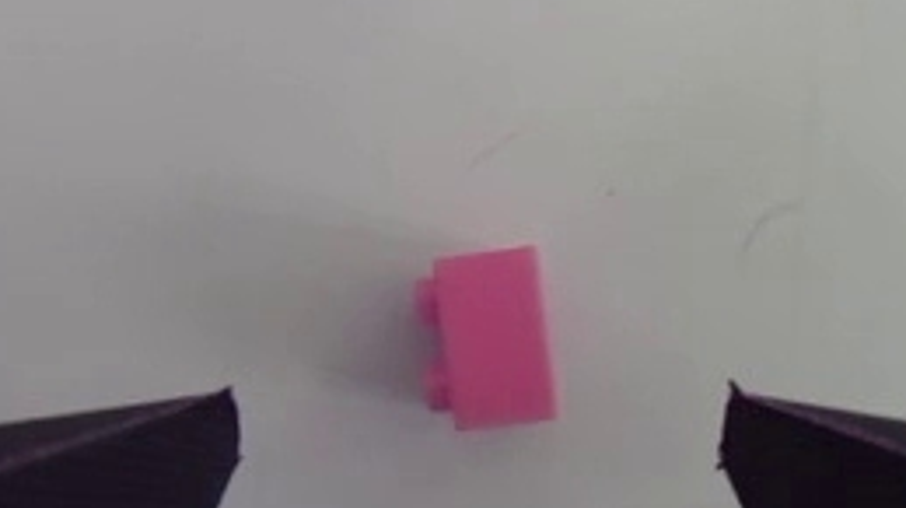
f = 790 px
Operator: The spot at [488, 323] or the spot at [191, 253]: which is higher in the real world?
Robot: the spot at [488, 323]
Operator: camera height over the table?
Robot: 173 millimetres
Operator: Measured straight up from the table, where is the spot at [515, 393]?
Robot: 32 millimetres
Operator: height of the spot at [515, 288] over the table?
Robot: 32 millimetres
